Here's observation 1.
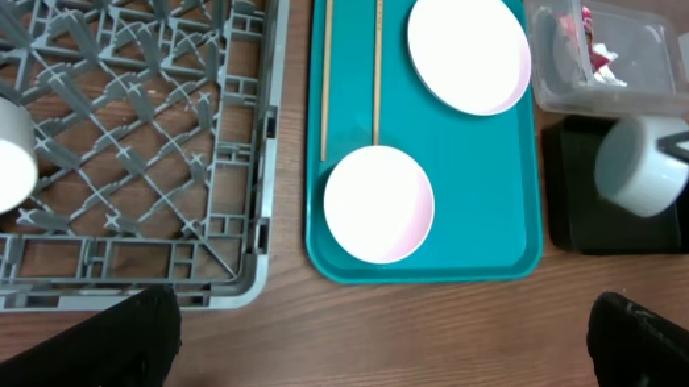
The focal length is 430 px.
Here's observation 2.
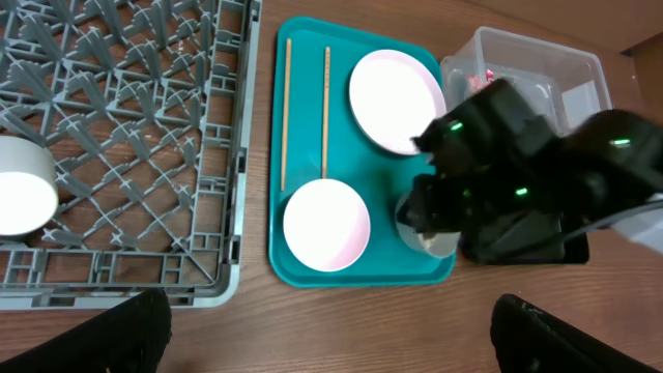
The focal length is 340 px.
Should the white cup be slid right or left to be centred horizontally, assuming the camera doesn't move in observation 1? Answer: left
